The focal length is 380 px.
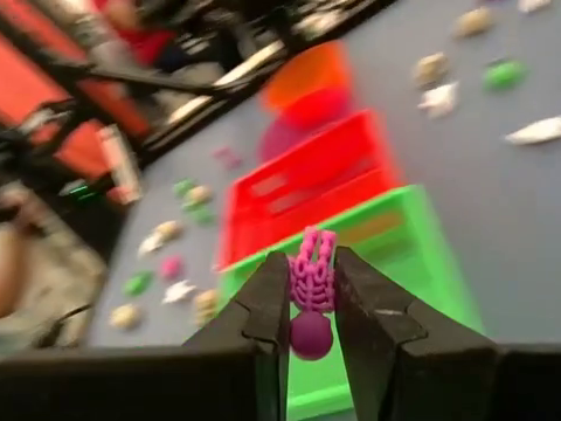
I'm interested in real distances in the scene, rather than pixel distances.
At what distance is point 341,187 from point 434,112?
4.56 inches

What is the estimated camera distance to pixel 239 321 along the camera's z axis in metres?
0.07

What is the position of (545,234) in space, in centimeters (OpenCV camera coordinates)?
(16.4, 1.5, 23.7)

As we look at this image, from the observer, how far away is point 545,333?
20.4 centimetres

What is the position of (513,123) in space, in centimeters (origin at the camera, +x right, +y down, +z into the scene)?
(18.6, -7.0, 30.5)

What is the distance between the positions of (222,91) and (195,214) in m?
0.27

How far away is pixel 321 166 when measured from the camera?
0.36m

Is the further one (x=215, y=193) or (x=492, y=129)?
(x=215, y=193)

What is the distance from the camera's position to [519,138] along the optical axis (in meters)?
0.29

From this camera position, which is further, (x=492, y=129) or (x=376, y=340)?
(x=492, y=129)

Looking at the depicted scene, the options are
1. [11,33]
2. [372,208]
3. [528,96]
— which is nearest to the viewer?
[372,208]

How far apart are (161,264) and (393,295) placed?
45.7cm

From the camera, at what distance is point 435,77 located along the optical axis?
40.2 centimetres

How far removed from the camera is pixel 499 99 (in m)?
0.33

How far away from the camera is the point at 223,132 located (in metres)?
0.66

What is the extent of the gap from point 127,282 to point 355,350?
1.644 feet

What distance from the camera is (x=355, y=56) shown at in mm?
545
